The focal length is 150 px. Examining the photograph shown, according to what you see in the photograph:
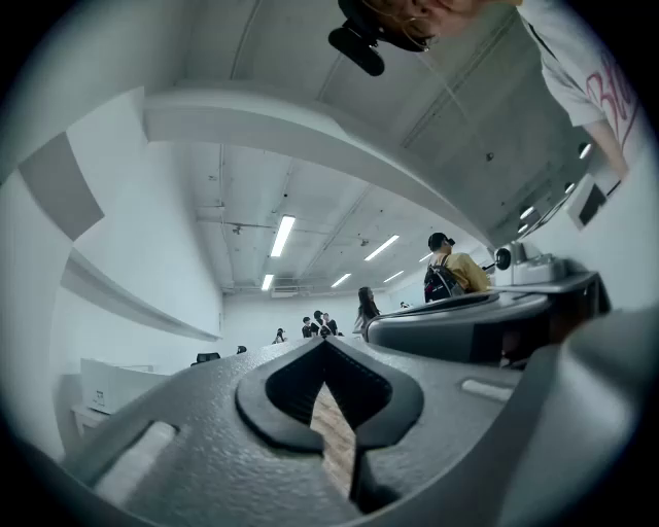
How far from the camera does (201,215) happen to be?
6.703 feet

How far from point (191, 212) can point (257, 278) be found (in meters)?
3.373

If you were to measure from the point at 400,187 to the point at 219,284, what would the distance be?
16.915ft

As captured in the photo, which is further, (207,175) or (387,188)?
(207,175)

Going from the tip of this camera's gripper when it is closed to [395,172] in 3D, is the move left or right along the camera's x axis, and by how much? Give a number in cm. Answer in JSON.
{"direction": "right", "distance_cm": 57.1}

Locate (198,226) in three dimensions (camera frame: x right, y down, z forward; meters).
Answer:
(-2.155, -0.581, 2.156)

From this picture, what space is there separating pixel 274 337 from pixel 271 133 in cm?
559.2

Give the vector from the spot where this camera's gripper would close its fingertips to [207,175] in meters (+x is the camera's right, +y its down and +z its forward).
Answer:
(-1.535, -1.161, 1.452)

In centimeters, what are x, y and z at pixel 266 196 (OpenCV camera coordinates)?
(-98.9, -107.8, 236.1)

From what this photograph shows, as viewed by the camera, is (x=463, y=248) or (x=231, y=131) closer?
(x=231, y=131)

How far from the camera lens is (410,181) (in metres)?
1.239

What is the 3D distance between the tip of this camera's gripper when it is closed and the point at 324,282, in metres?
5.950

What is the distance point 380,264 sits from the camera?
244.02 inches

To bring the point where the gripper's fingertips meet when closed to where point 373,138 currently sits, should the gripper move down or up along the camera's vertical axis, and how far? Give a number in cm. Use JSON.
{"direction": "up", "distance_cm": 161.5}

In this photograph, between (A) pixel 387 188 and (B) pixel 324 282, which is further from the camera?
(B) pixel 324 282

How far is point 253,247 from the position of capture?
3.494 metres

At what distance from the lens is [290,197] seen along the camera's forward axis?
263.5 cm

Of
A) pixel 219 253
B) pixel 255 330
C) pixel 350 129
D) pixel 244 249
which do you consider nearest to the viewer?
pixel 350 129

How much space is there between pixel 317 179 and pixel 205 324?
3500 mm

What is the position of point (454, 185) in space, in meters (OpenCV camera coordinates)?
(2.827, -1.670, 2.653)

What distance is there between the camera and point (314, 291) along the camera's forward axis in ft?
19.617

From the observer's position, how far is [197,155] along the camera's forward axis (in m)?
1.303

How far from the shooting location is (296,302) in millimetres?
5757

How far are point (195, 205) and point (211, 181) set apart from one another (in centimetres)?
51.0

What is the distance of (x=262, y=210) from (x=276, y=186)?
55.5 cm

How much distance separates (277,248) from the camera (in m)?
2.908

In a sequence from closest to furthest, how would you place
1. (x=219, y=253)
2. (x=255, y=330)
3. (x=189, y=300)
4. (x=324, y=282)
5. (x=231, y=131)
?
(x=231, y=131) → (x=189, y=300) → (x=219, y=253) → (x=255, y=330) → (x=324, y=282)
